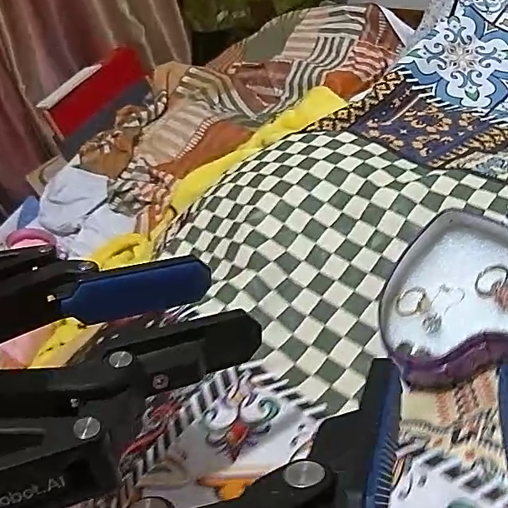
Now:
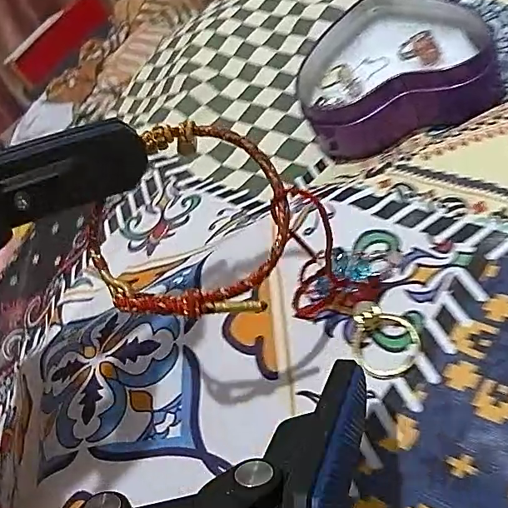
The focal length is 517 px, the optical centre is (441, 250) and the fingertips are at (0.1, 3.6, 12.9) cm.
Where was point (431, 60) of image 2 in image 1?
out of view
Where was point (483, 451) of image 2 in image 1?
out of view
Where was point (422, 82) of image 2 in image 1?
[501, 339]
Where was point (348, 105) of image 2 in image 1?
[432, 358]
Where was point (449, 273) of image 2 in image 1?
out of view
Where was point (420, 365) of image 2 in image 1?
out of view
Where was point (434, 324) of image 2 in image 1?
out of view
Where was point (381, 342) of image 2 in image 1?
out of view
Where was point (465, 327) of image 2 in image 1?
out of view
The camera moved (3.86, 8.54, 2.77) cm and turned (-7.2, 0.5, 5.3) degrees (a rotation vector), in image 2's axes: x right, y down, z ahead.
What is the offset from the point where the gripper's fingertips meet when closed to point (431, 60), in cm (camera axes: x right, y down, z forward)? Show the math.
Same point in image 1: out of view, so can't triangulate
Depth by eye ≈ 24.1 cm
Right of the camera ≈ -0.5 cm
Down from the camera ≈ -9.3 cm
From the fingertips = (right, down, depth) − fingertips = (-0.5, -9.3, 24.1) − (0.1, 3.6, 12.9) = (-0.6, -12.9, 11.2) cm
Would closing now pinch that exact spot? no
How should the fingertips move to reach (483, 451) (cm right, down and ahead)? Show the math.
Same point in image 1: out of view, so can't triangulate
Depth by eye ≈ 12.6 cm
Right of the camera ≈ 1.1 cm
Down from the camera ≈ 5.2 cm
From the fingertips = (right, down, depth) − fingertips = (1.1, 5.2, 12.6) − (0.1, 3.6, 12.9) = (1.0, 1.6, -0.3) cm
Would closing now pinch that exact spot? maybe
